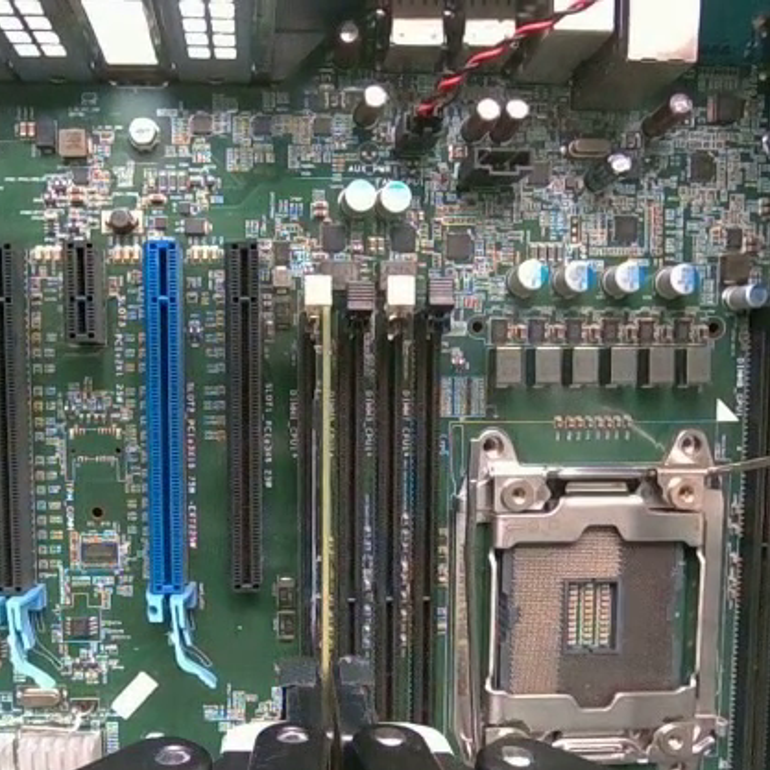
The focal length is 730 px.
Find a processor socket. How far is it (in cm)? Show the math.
Location: (593, 601)
Edges: (455, 607), (721, 607)
Size in the image = 721 − 455 = 266 px
True size ≈ 7.6 cm
Depth = focal length × true size / size in the image = 730 × 7.6 / 266 = 20.9 cm
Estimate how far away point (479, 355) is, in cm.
19.8
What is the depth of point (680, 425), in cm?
20.2
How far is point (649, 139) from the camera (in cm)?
19.6
